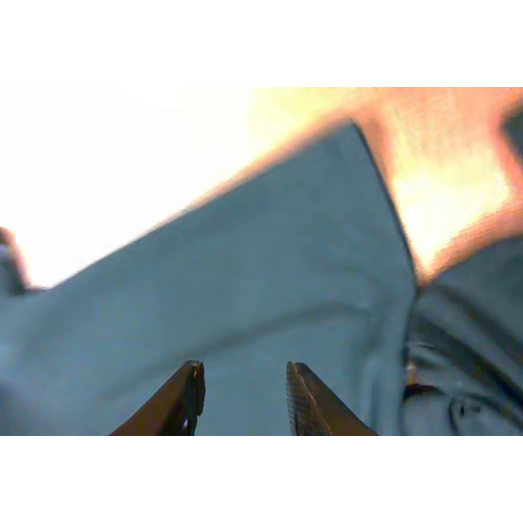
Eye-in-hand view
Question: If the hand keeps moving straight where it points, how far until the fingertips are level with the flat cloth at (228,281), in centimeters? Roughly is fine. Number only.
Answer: 15

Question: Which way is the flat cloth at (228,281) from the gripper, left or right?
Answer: left

